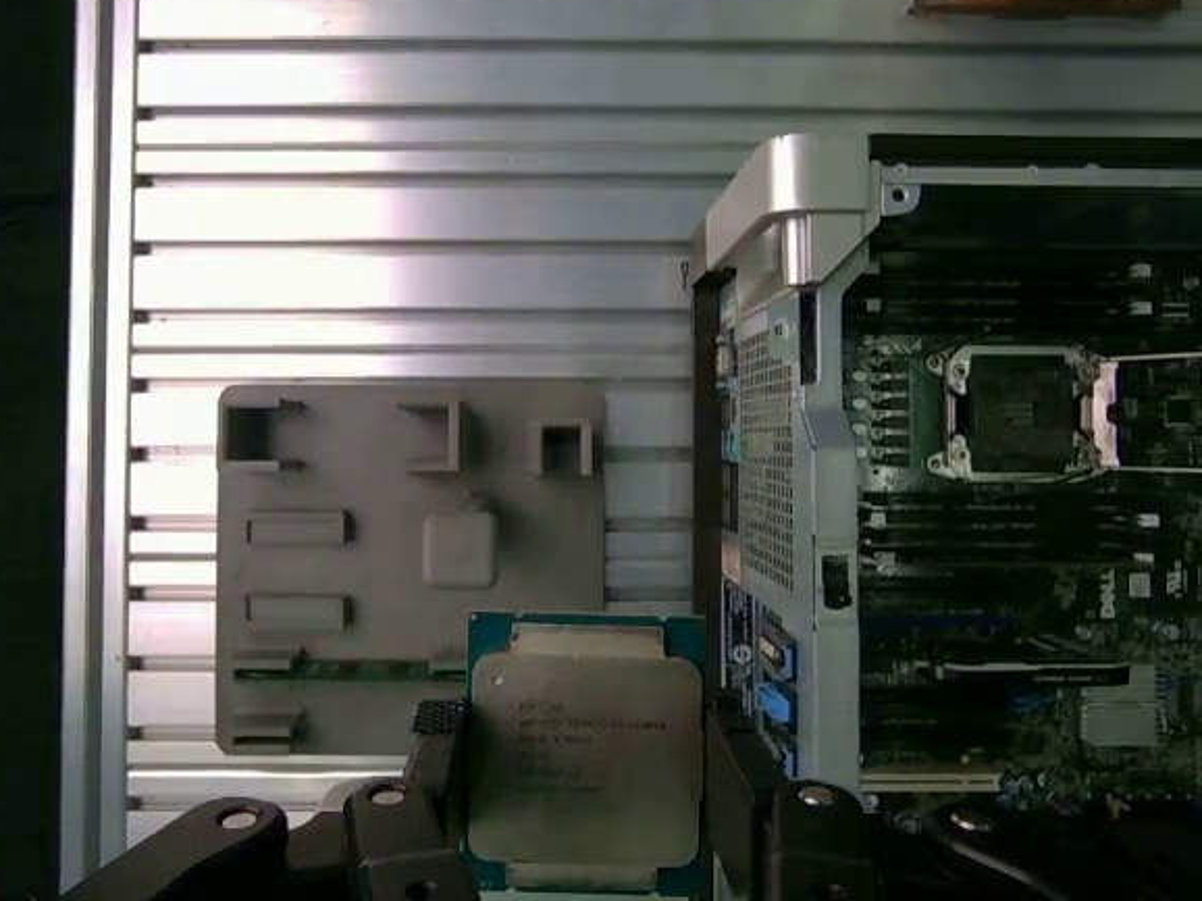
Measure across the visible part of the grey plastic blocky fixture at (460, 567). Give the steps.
Physical span ≈ 21.7 cm
Edge pixels: (219, 567), (604, 567)
Span in pixels = 604 - 219 = 385 px
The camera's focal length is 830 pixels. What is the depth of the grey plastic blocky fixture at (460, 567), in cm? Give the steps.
Depth = focal length × physical span / span in pixels = 830 × 21.7 / 385 = 46.8 cm
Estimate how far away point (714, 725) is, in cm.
14.3
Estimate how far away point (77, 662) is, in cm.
46.8
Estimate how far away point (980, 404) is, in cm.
45.3
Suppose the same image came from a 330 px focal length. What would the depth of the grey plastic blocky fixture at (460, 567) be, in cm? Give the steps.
Depth = focal length × physical span / span in pixels = 330 × 21.7 / 385 = 18.6 cm
